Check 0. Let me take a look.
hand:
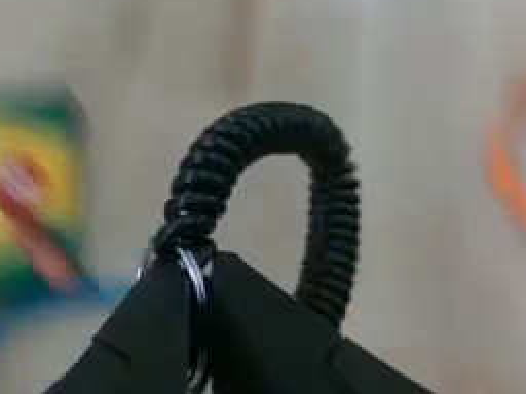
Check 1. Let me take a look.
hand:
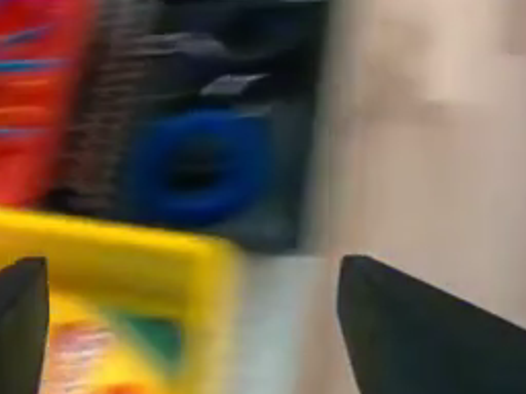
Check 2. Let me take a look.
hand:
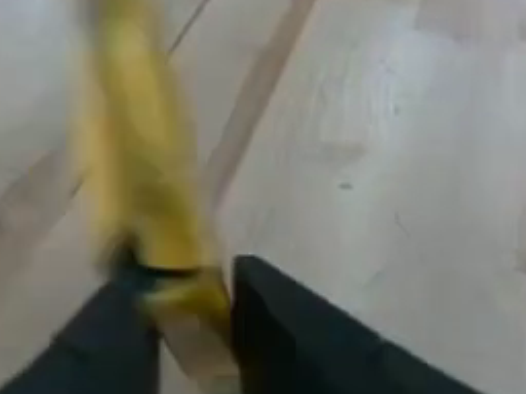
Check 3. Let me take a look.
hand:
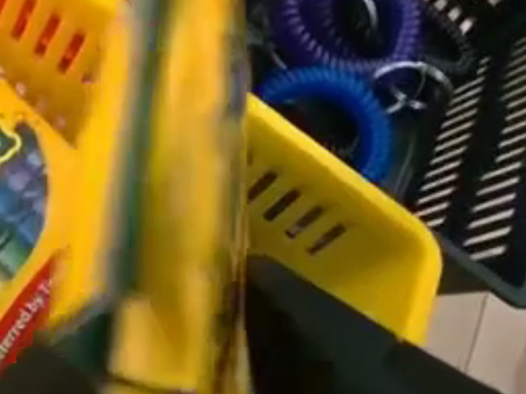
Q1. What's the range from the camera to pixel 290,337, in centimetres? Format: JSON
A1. {"answer_cm": 8.5}

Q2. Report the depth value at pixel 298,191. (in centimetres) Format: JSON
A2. {"answer_cm": 15.9}

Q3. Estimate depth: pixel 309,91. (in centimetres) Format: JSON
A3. {"answer_cm": 21.4}

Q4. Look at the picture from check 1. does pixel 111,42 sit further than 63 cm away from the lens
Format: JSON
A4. {"answer": false}

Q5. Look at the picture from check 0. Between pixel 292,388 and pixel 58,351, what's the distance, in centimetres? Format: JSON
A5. {"answer_cm": 12.6}

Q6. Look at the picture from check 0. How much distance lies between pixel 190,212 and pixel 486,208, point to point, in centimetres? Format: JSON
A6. {"answer_cm": 13.2}

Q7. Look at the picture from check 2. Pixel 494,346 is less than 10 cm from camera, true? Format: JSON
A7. {"answer": false}

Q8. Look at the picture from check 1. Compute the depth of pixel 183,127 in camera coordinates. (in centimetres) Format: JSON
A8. {"answer_cm": 29.8}

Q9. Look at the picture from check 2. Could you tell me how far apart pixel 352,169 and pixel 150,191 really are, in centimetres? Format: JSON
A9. {"answer_cm": 13.6}

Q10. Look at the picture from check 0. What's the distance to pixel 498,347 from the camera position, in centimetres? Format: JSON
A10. {"answer_cm": 19.3}

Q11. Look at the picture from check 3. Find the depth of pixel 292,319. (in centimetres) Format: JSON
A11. {"answer_cm": 8.5}

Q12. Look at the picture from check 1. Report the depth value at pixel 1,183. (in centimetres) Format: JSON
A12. {"answer_cm": 30.3}

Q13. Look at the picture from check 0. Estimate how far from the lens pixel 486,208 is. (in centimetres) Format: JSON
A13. {"answer_cm": 21.6}

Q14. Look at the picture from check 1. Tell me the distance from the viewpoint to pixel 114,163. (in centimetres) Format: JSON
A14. {"answer_cm": 29.8}

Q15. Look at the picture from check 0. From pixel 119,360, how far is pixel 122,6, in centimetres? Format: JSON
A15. {"answer_cm": 20.9}

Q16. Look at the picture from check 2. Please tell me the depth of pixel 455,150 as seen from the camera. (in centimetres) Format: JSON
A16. {"answer_cm": 24.4}

